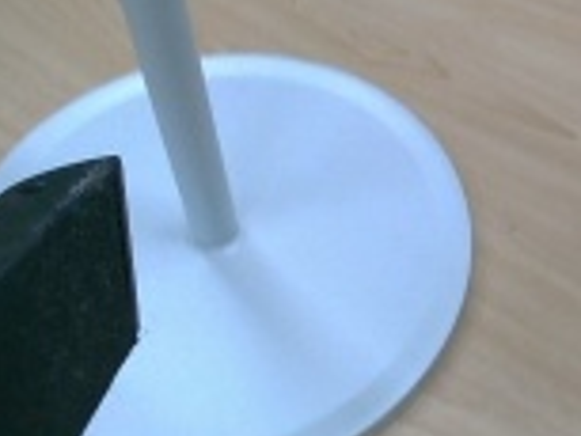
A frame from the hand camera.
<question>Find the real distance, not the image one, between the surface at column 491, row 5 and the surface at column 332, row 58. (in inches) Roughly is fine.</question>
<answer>4 inches</answer>
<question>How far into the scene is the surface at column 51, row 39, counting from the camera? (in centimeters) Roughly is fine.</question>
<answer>44 centimeters from the camera.</answer>
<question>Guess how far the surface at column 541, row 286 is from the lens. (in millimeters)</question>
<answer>Roughly 333 millimeters.</answer>
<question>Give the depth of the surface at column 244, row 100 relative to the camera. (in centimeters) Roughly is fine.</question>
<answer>The camera is 39 centimeters from the surface at column 244, row 100.</answer>
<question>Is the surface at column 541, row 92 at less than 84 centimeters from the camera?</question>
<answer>Yes.</answer>
